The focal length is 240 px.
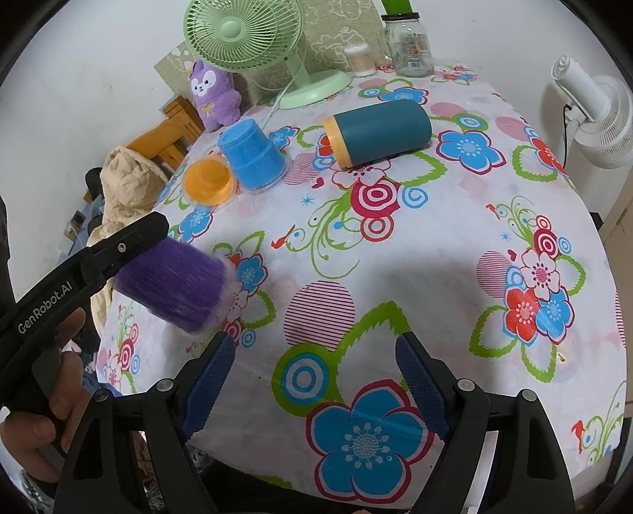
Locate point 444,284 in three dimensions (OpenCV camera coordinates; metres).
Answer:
(0.094, 0.010, 0.159)

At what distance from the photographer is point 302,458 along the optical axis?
136 millimetres

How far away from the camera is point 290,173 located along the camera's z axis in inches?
11.45

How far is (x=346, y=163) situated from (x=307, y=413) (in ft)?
0.76

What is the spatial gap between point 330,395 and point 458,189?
0.21m

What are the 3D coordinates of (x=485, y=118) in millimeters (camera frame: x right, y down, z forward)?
(230, -205, 218)

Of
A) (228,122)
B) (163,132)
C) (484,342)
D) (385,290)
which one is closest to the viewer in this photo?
(484,342)

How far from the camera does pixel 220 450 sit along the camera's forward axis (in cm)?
15.8

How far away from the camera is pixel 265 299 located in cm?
21.4

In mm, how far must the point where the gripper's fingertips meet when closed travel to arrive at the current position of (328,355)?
48

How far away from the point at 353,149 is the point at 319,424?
0.24 metres

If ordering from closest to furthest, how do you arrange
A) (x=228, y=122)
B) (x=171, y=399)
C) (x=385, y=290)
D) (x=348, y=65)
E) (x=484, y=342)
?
(x=171, y=399) < (x=484, y=342) < (x=385, y=290) < (x=348, y=65) < (x=228, y=122)

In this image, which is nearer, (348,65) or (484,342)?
(484,342)

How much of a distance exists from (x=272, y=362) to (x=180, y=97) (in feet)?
2.43

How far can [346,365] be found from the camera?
161mm

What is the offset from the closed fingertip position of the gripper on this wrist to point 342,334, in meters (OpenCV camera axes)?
(0.019, 0.010, 0.044)

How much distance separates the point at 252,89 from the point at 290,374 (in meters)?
0.68

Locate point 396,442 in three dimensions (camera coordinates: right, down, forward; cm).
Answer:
(5.3, 11.0, 12.2)

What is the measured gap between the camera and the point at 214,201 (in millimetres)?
321

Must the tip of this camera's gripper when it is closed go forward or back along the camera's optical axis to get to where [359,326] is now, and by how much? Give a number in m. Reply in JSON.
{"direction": "forward", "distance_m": 0.041}

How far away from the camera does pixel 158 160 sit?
0.71 metres

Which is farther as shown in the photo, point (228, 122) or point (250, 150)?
point (228, 122)

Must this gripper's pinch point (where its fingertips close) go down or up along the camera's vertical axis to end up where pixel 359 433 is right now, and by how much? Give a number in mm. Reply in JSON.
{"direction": "down", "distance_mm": 71}

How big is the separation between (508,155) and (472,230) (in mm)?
127

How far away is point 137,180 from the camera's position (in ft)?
2.02

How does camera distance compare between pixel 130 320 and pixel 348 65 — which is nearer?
pixel 130 320

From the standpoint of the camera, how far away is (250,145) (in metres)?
0.24
